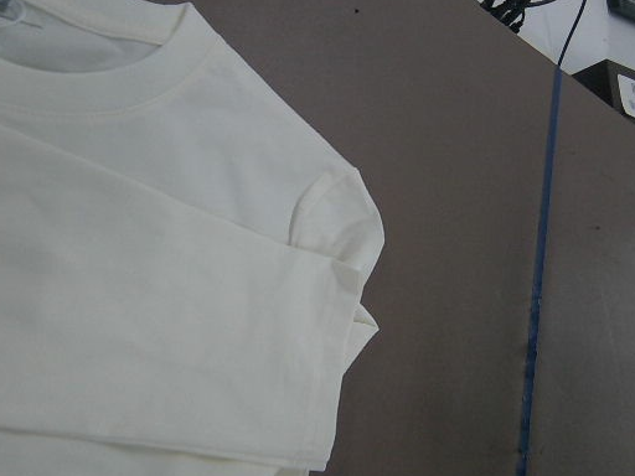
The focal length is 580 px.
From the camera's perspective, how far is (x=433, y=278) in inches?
15.95

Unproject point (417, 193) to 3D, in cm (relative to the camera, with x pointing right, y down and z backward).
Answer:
(7.1, -3.1, -41.1)

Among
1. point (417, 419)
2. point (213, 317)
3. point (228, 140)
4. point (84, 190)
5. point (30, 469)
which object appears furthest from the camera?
point (417, 419)

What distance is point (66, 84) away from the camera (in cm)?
29.1

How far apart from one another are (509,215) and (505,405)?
0.489 feet

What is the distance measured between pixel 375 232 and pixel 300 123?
0.083m

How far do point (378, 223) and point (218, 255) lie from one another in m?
0.108

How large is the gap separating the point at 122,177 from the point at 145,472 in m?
0.145

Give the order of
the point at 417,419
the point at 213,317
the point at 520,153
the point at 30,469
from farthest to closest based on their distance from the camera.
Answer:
the point at 520,153 → the point at 417,419 → the point at 213,317 → the point at 30,469

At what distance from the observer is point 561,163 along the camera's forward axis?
514mm

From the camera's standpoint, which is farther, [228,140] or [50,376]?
[228,140]

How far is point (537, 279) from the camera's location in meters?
0.467

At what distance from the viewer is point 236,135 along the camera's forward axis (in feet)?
1.105

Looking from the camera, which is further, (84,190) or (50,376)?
(84,190)

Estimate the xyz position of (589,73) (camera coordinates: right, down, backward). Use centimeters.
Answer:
(31.8, -19.2, -67.7)

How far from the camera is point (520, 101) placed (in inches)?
19.54

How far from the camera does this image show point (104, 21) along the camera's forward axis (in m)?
0.308

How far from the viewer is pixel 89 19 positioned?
0.998 ft

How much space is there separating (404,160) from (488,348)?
152mm

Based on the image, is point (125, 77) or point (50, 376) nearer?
point (50, 376)

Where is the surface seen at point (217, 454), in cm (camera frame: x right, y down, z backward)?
(-5.0, 10.8, -28.6)

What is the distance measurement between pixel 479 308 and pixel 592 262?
0.157 meters

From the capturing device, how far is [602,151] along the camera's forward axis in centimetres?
55.4
